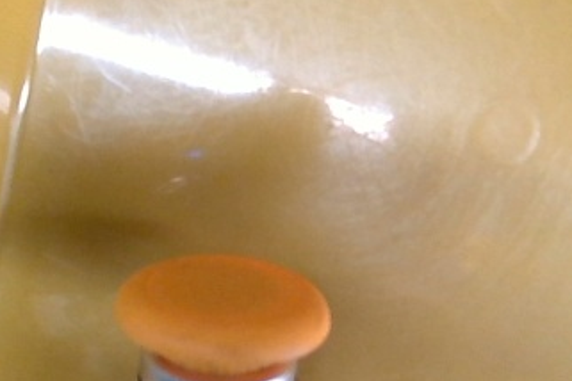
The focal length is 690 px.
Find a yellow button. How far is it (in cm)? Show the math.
Pixel: (221, 316)
Edges: (118, 316), (328, 316)
Size in the image = 328 - 118 = 210 px
Physical size ≈ 3.8 cm
Depth = focal length * physical size / size in the image = 690 * 3.8 / 210 = 12.5 cm
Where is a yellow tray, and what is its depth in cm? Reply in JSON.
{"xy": [471, 57], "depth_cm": 15.6}
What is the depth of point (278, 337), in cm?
12.1
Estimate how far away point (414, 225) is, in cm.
16.0
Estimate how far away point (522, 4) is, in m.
0.15
